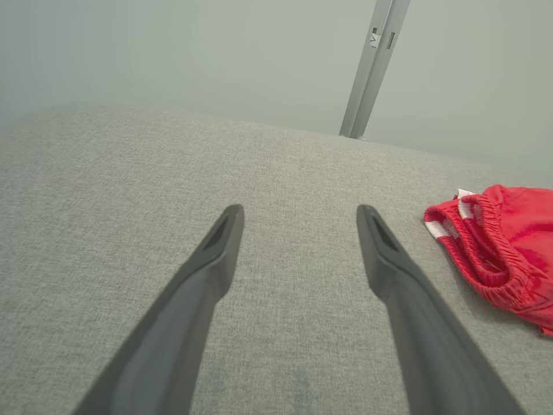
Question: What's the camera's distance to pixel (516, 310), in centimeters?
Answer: 17.9 cm.

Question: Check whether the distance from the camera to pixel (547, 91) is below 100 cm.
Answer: Yes.

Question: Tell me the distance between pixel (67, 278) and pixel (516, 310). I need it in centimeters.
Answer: 29.8 cm.

